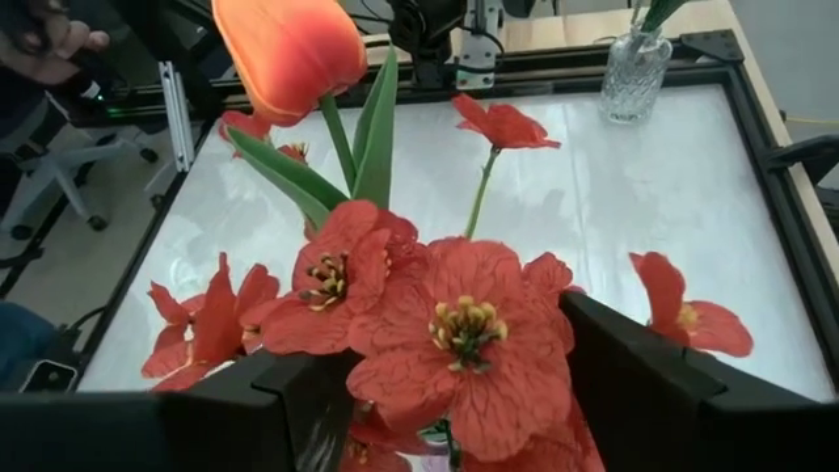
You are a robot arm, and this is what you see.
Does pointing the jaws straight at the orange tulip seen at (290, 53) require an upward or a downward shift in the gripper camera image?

Up.

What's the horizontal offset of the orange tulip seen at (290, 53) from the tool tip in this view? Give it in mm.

Left: 45 millimetres.

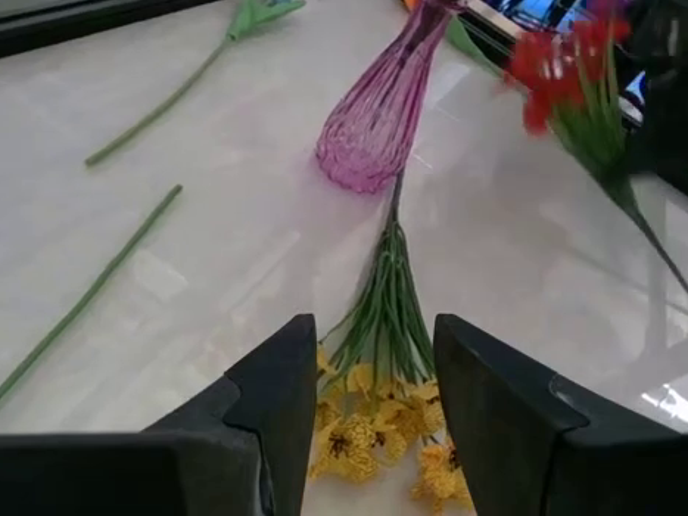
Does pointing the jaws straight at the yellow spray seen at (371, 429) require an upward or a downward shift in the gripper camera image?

Down.

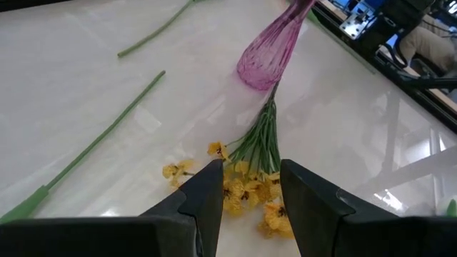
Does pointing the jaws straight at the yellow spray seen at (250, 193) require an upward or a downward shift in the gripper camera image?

Down.

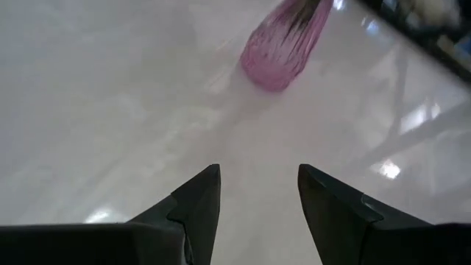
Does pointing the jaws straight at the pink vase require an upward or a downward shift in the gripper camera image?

Up.

